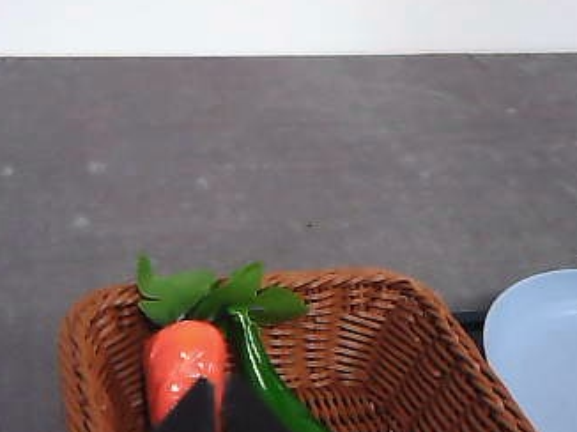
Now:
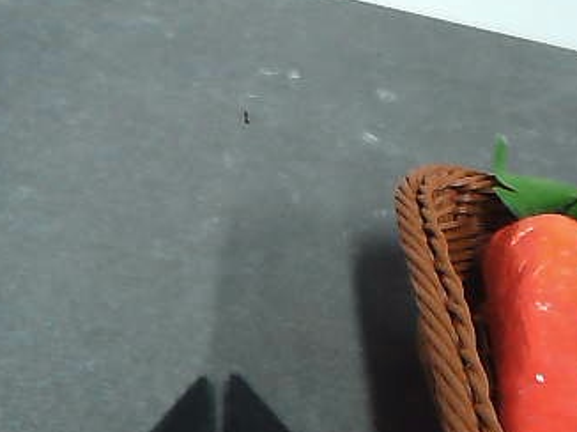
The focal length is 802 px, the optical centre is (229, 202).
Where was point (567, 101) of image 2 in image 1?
[262, 119]
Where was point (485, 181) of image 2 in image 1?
[136, 294]
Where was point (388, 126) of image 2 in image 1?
[99, 203]
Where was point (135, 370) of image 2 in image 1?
out of view
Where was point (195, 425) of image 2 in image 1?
on the gripper
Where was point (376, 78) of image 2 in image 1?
[88, 149]
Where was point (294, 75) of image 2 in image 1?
[8, 171]
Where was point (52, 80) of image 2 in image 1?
out of view
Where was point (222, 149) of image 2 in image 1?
out of view
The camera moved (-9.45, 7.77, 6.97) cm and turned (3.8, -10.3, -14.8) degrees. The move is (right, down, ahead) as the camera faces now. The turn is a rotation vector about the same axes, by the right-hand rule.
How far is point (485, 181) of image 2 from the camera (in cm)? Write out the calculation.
In image 1: (136, 294)
Lens distortion: small
With the camera's turn undone = (136, 294) rotated by (-3.8, 10.3, 14.8) degrees = (252, 339)
Parallax in x = 252 - 485 = -233 px
Pixels from centre = 252 - 229 = 23 px
Depth = (focal length * move right - pixels from centre * move ahead) / parallax = (802 * (-9.45) - 23 * 6.97) / (-233) = (-7578.9 - 160.31) / (-233) = -7739.21 / (-233) = 33.2 cm
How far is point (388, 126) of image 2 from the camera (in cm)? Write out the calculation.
In image 1: (99, 203)
Lens distortion: small
With the camera's turn undone = (99, 203) rotated by (-3.8, 10.3, 14.8) degrees = (240, 241)
Parallax in x = 240 - 388 = -148 px
Pixels from centre = 240 - 229 = 11 px
Depth = (focal length * move right - pixels from centre * move ahead) / parallax = (802 * (-9.45) - 11 * 6.97) / (-148) = (-7578.9 - 76.67) / (-148) = -7655.57 / (-148) = 51.7 cm
